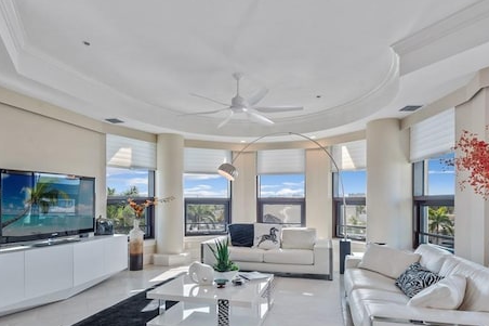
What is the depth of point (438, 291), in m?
2.080
